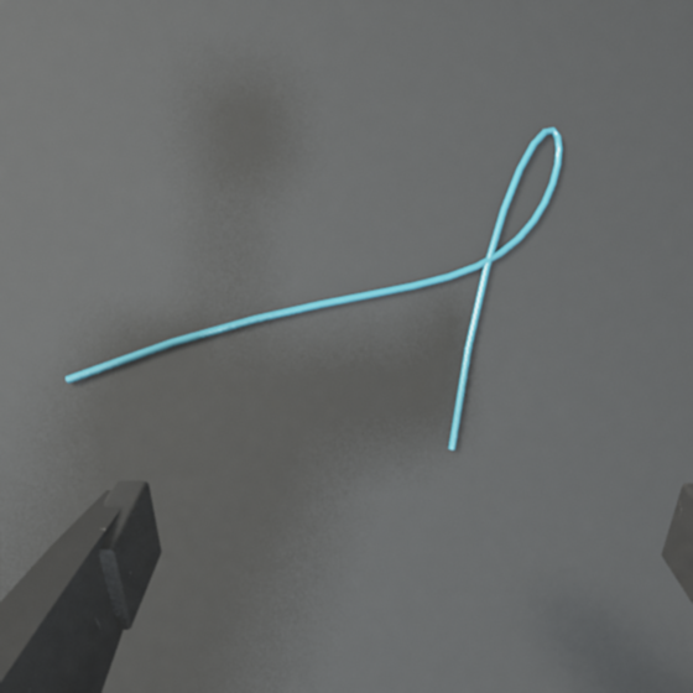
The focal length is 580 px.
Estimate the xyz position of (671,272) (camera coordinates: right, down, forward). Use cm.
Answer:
(16.1, -3.6, 28.4)

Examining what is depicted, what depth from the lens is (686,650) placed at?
0.287 metres

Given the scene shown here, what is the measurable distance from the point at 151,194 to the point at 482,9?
172 millimetres

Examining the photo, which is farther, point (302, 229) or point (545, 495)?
point (545, 495)

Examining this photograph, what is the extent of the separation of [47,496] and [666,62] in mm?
345

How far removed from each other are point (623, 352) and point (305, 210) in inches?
6.57

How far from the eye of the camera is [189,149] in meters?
0.238

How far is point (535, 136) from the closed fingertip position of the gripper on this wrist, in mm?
219

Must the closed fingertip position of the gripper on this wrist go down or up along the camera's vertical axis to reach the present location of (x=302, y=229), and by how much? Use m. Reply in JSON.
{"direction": "up", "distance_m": 0.084}

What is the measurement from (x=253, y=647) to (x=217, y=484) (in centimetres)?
7.2

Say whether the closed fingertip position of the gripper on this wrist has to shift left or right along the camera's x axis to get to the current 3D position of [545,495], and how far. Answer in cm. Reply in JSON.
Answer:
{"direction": "right", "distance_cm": 8.1}

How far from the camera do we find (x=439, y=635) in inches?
10.28

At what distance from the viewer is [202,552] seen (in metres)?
0.240

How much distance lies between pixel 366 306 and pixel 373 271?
0.016 meters

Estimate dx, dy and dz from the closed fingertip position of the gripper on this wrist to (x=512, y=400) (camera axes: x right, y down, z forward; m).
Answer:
(0.065, -0.008, 0.156)

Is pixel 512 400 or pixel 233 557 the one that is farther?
pixel 512 400

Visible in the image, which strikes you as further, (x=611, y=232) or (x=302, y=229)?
(x=611, y=232)

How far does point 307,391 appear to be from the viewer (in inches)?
9.78

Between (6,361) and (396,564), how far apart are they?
18.3 cm

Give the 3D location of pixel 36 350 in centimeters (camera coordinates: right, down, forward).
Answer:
(-12.2, 0.2, 22.7)

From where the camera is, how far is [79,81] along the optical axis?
23.0cm

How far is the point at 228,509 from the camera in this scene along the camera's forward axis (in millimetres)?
242

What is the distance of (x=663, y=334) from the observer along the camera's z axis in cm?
28.4

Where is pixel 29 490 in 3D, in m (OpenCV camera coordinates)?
(-0.125, 0.057, 0.227)

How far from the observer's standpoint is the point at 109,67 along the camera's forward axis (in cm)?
23.2
